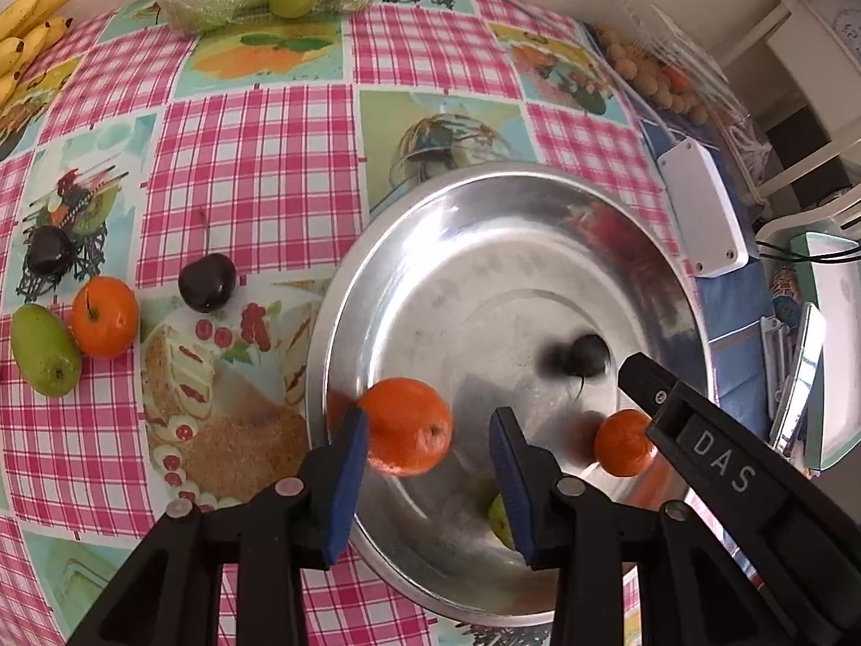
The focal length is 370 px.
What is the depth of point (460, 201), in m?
0.171
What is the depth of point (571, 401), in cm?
19.3
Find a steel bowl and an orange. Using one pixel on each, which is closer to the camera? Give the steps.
Steel bowl: pixel (653, 250), depth: about 19.7 cm
Orange: pixel (407, 426), depth: about 13.4 cm
Compare the depths: 13.4 < 19.7
Answer: orange
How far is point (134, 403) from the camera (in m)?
0.134
